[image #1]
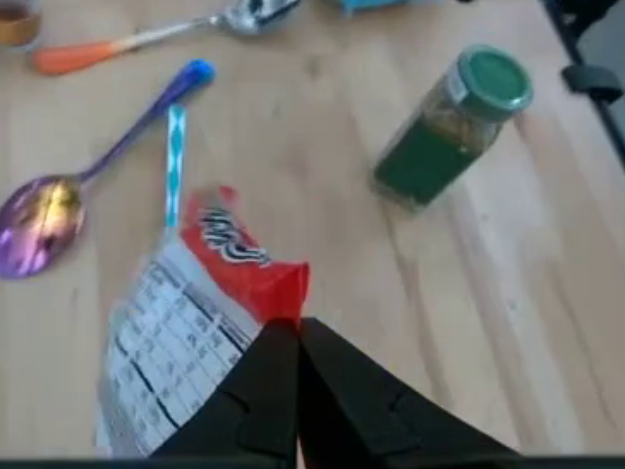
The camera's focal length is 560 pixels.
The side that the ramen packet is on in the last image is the left.
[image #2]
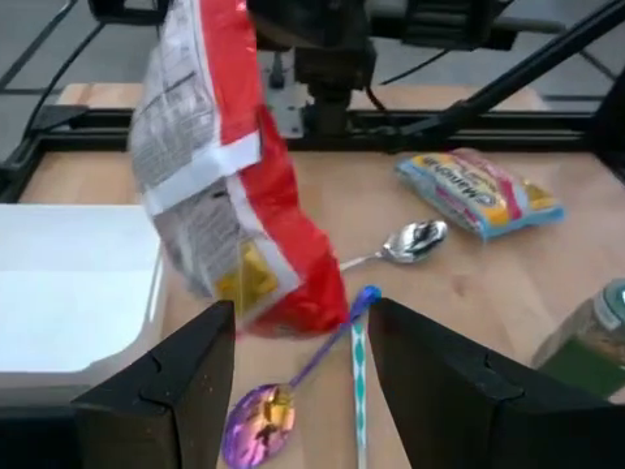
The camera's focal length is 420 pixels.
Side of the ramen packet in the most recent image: right.
